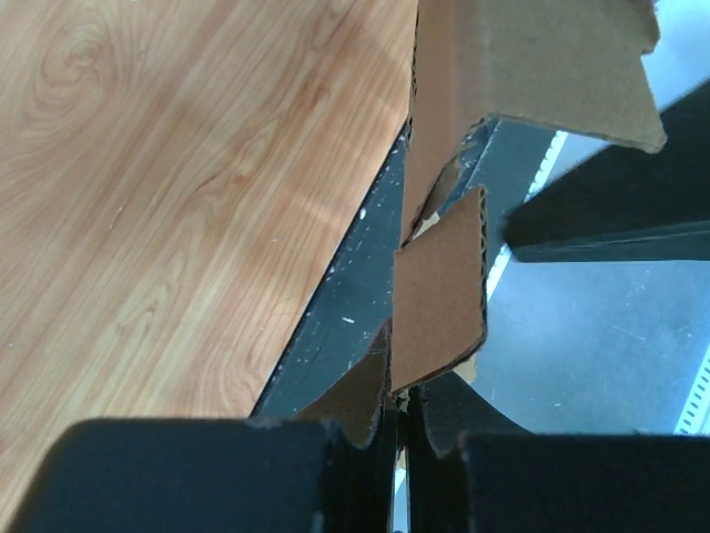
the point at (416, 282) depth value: 7.7 cm
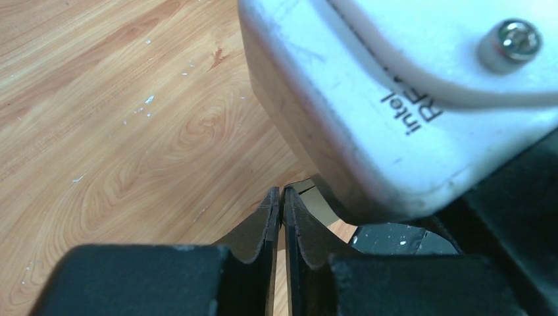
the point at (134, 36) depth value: 23.9 cm
